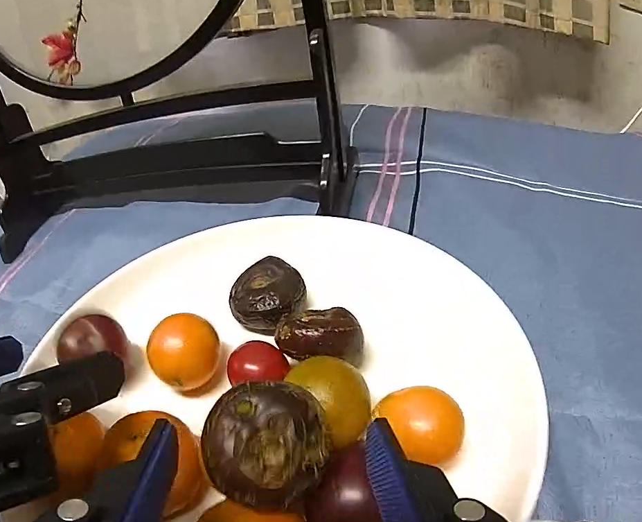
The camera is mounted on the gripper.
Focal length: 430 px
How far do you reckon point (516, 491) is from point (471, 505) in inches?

2.8 inches.

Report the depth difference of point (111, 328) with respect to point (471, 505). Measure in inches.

5.3 inches.

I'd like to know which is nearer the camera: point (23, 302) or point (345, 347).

Point (345, 347).

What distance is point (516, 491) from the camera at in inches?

4.9 inches.

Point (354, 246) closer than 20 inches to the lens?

Yes.

